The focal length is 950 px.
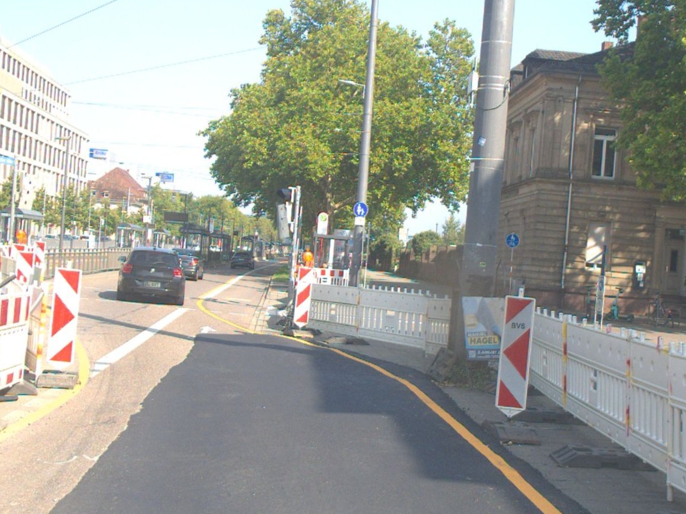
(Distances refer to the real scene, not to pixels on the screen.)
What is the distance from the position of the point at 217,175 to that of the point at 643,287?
89.6 ft

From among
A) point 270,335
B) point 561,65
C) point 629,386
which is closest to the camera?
point 629,386

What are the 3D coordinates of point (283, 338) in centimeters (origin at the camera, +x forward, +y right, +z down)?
(1734, -108, 141)

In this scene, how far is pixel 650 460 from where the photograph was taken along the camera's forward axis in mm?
7613

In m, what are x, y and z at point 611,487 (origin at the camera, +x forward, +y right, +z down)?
(7.12, 2.02, 1.65)

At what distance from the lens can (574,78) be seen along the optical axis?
41.2 metres

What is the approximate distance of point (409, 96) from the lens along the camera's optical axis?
5887 cm

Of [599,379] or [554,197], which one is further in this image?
[554,197]

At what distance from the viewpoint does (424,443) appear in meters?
8.08

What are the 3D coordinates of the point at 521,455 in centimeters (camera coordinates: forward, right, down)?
(854, 161, 171)

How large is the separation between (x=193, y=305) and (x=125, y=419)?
659 inches

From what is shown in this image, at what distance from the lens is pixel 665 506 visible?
21.9ft

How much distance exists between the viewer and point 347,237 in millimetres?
42704

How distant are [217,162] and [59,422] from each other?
165ft

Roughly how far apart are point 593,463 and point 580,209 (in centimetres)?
3408

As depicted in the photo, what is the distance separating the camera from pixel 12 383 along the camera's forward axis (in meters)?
9.85

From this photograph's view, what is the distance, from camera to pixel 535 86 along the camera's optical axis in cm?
4313

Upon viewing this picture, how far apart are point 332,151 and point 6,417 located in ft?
156

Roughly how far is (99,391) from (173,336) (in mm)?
6728

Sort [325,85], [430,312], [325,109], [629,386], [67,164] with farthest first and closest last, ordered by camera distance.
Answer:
[325,85], [325,109], [67,164], [430,312], [629,386]

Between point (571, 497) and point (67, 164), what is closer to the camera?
point (571, 497)

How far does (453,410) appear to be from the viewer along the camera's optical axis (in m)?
9.64

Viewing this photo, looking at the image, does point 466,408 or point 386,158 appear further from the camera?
point 386,158
